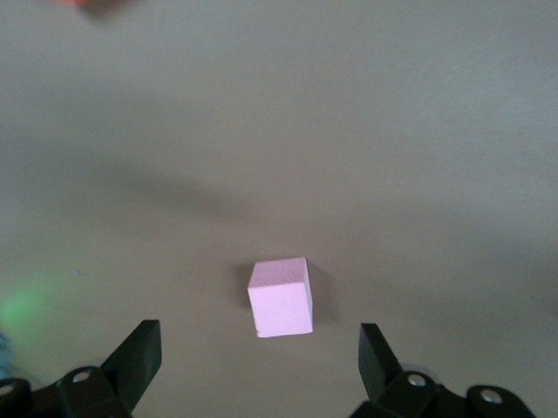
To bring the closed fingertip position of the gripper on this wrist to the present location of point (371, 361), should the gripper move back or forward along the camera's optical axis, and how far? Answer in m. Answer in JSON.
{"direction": "back", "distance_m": 0.036}

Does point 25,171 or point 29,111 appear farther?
point 25,171

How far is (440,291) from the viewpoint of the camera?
0.40 meters

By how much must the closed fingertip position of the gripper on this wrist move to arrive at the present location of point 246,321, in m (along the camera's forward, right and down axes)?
(0.267, -0.035, 0.077)

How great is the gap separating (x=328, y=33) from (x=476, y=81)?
148mm

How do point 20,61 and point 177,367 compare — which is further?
point 177,367

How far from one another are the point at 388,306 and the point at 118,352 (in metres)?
0.35

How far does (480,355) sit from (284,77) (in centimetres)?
40.9

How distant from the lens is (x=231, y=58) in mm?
330

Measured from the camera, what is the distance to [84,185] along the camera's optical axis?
0.39 metres

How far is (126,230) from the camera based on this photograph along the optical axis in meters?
0.40

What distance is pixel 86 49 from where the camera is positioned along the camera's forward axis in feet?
1.11

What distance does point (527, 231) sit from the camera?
0.36m

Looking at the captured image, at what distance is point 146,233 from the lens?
401 mm

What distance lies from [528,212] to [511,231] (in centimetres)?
2.6

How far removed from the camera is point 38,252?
0.42 metres

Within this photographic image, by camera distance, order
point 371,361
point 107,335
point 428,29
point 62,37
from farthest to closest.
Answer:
point 107,335 → point 62,37 → point 428,29 → point 371,361

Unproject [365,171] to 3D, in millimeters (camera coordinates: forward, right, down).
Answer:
(355, 88, -43)

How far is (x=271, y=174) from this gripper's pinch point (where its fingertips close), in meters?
0.23

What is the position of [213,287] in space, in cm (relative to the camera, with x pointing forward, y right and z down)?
(41.9, -8.5, 9.3)

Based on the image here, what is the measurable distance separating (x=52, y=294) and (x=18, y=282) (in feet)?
0.15

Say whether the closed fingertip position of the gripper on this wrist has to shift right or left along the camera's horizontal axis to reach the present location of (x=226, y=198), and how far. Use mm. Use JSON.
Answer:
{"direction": "left", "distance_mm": 52}

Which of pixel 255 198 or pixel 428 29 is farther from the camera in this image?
pixel 255 198

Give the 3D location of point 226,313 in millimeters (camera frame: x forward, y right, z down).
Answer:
(430, -71, 129)

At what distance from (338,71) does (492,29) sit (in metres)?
0.14

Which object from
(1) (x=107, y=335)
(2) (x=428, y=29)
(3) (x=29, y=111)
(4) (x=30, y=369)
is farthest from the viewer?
(4) (x=30, y=369)

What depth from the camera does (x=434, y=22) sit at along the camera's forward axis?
30.5 cm
